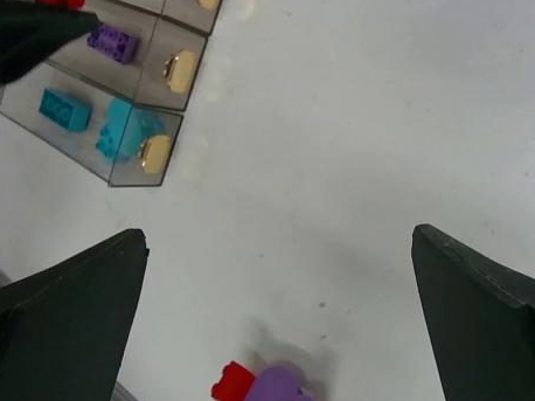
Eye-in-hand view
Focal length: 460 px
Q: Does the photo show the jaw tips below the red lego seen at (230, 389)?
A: No.
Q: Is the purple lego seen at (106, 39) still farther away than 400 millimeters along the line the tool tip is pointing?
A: No.
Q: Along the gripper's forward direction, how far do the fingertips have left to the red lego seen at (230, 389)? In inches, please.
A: About 1.0 inches.
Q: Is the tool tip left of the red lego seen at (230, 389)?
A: No.
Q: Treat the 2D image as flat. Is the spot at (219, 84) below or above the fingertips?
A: Above.
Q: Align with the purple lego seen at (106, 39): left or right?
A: Left.
